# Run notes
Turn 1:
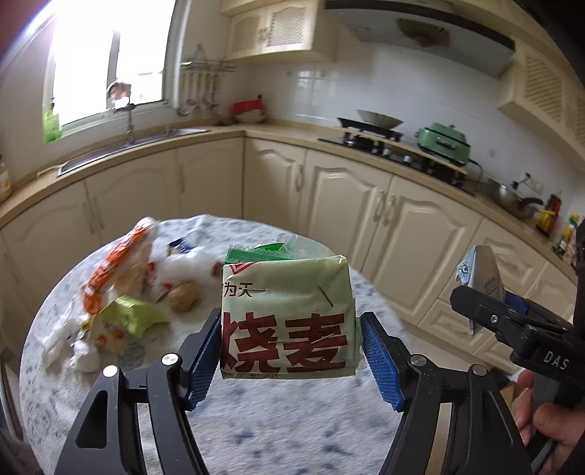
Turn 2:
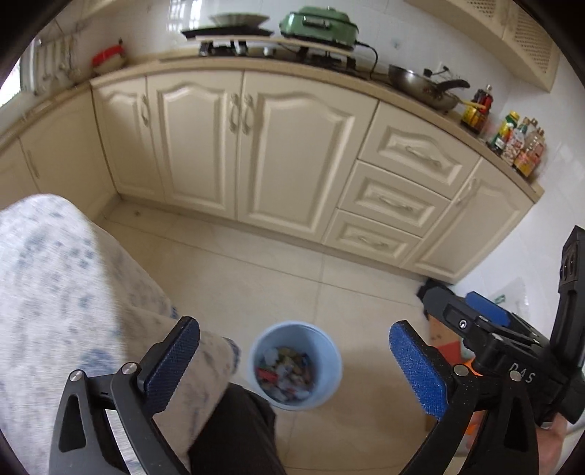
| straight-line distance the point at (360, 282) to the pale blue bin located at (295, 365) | 51.2 centimeters |
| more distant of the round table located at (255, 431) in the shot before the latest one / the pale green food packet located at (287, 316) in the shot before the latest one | the round table |
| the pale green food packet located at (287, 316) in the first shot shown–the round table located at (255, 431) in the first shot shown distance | 17.4 centimeters |
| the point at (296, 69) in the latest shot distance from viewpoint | 44.0 centimeters |
